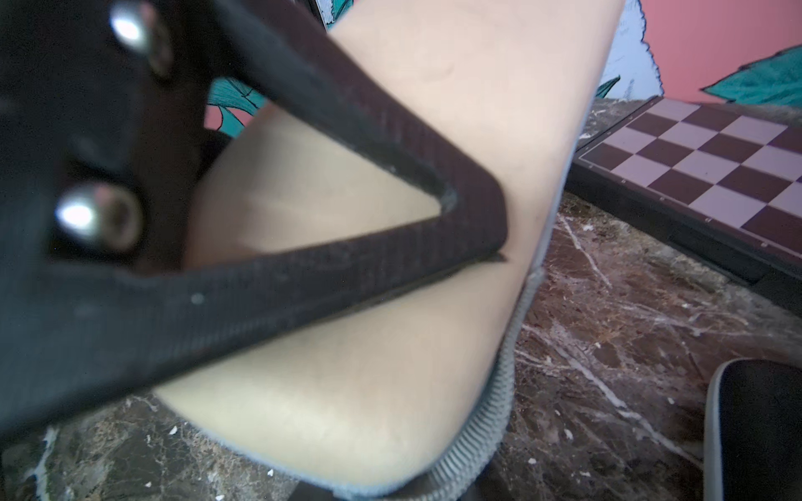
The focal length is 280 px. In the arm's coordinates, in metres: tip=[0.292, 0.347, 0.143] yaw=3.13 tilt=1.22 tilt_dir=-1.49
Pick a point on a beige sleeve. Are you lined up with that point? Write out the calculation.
Beige sleeve: at (349, 401)
Spot straight below the gripper: (447, 476)
Offset right in the image ≈ 0.006 m, after correcting for the viewing angle (in raw pixels, the point is left of the landing spot)
Offset up in the image ≈ -0.012 m, after correcting for the viewing angle (in raw pixels, the point is above the landing spot)
Image right, in the arm's axes = (cos(yaw), sin(yaw)) = (cos(3.13), sin(3.13)) = (-1.000, 0.012)
Image up, in the arm's axes = (-sin(yaw), cos(yaw)) = (-0.012, -1.000)
Move = offset right × image right + offset up × image up = 0.006 × (-1.000, 0.012) + (-0.012) × (-0.012, -1.000) = (-0.006, 0.012) m
Goal = tip + move = (0.292, 0.347) + (-0.006, 0.012) = (0.286, 0.359) m
Distance to move = √((-0.006)² + 0.012²) = 0.013 m
Lined up (within 0.02 m)? 0.013 < 0.02, so yes
